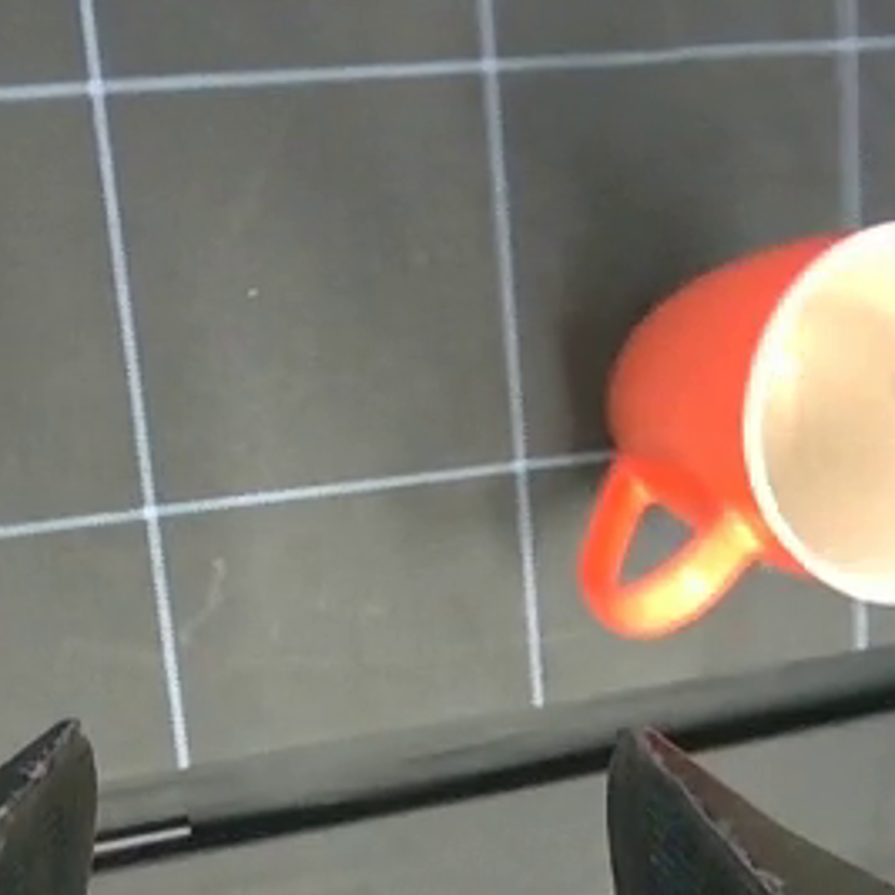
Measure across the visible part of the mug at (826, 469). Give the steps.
Actual size ~ 7.8 cm
Edge pixels: (800, 243), (841, 592)
Size in the image = sqrt((841 - 800)**2 + (592 - 243)**2) = 351 px
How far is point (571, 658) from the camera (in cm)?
38.8
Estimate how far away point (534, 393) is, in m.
0.371
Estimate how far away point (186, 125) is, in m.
0.337
